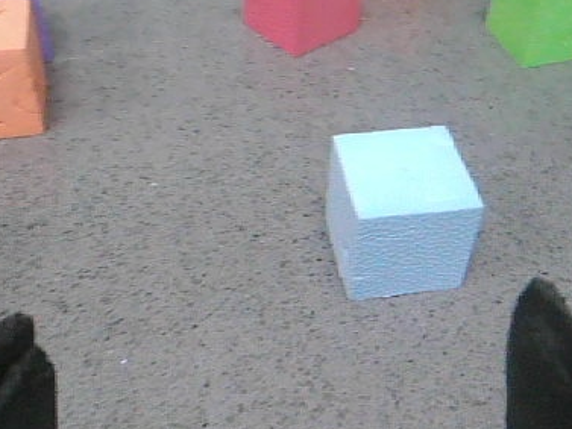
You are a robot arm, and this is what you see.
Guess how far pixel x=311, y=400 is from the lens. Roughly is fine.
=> 33 centimeters, roughly.
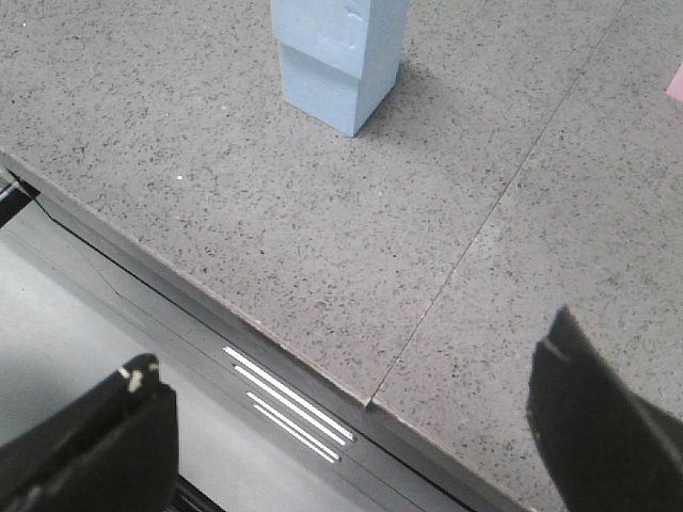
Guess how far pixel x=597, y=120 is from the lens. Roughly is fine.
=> 38 centimeters, roughly.
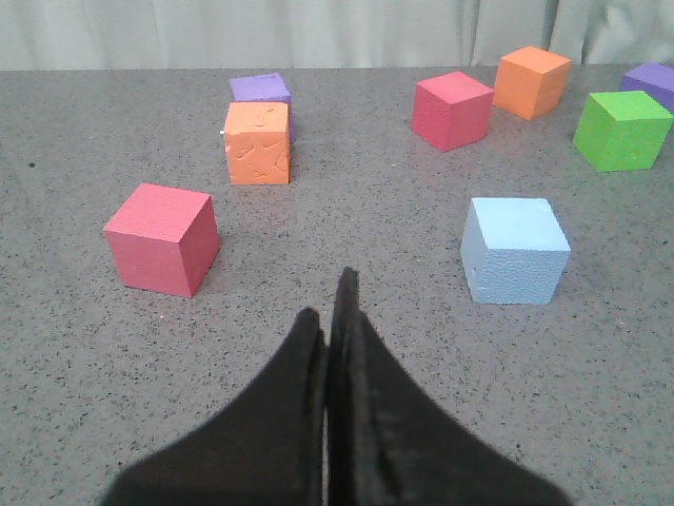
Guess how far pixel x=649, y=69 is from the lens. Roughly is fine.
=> 60 centimeters, roughly.
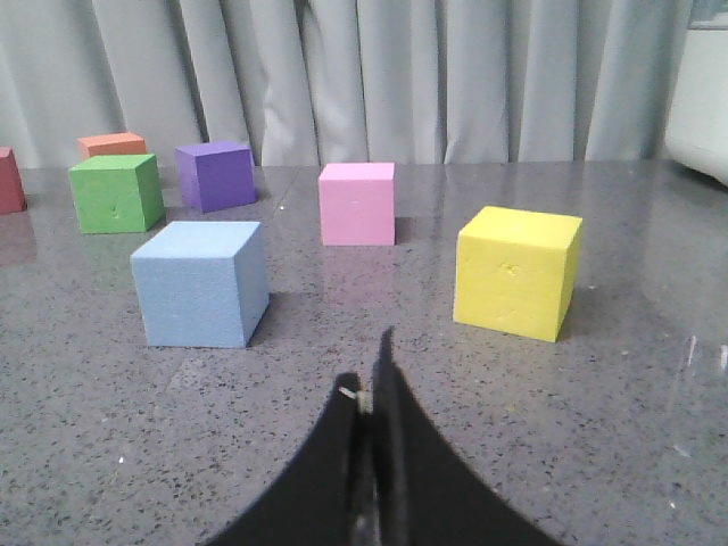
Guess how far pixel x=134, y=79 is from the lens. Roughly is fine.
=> 73 centimeters, roughly.
